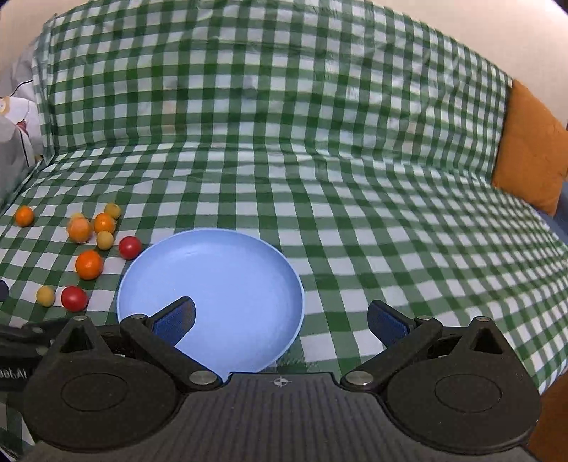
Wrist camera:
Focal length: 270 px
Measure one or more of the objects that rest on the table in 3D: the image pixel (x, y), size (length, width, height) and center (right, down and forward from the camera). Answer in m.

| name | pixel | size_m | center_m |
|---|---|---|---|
| red fruit | [73, 298] | [0.031, 0.024, 0.026] | [-0.222, 0.075, 0.211] |
| orange fruit | [89, 264] | [0.033, 0.030, 0.026] | [-0.227, 0.042, 0.249] |

